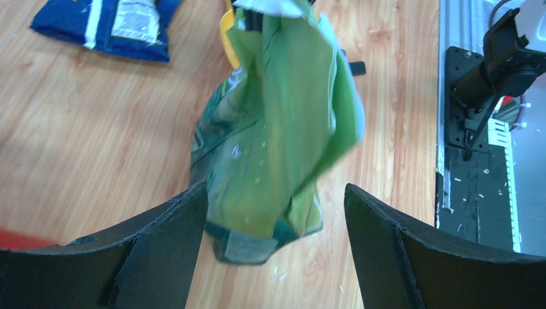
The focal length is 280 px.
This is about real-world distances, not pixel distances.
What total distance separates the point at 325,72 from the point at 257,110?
13.8 cm

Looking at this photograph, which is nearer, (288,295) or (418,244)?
(418,244)

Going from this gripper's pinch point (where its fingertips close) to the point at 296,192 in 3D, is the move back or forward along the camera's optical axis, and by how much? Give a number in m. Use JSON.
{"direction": "back", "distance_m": 0.062}

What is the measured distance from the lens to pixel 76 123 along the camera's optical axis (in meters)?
0.371

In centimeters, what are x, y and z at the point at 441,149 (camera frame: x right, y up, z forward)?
(26.0, 1.2, 44.1)

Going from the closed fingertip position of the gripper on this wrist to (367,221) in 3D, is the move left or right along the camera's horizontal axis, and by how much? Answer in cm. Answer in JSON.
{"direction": "right", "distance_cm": 3.8}

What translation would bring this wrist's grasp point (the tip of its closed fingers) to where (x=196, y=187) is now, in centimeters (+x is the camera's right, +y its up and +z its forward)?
(-3.7, 0.3, -1.7)

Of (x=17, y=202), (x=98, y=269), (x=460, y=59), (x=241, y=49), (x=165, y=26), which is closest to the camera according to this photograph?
(x=98, y=269)

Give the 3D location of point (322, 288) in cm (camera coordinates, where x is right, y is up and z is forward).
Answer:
(5.6, -16.6, 35.0)

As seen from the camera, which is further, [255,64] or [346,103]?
[255,64]

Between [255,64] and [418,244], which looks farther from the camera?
[255,64]

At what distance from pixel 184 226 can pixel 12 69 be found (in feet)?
1.486

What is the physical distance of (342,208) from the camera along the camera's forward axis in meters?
0.387

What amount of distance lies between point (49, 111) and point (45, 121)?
0.048ft

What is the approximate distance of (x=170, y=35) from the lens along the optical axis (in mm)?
437

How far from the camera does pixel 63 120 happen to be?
0.370 metres

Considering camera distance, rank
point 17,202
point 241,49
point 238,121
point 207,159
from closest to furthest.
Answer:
point 241,49 < point 238,121 < point 207,159 < point 17,202

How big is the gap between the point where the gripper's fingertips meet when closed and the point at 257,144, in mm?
54

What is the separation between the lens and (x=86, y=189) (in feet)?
1.137

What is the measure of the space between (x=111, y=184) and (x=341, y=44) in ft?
1.368

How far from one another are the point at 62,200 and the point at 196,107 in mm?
205

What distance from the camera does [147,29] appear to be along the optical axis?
0.367 metres

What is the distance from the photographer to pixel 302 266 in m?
0.355

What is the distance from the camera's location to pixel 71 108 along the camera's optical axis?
37.6 centimetres

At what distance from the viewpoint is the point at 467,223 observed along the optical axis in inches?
15.86

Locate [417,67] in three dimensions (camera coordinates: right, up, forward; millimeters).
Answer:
(247, 159, 490)

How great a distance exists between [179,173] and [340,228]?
228 mm
